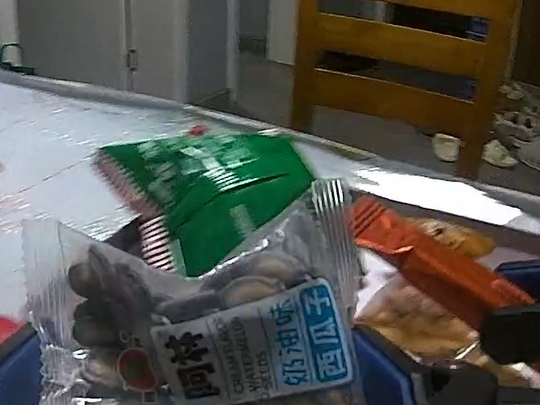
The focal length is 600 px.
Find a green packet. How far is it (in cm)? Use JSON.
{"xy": [202, 193], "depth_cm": 29.2}
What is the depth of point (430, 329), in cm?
27.1
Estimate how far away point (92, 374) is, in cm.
13.7
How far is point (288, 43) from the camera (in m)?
3.481
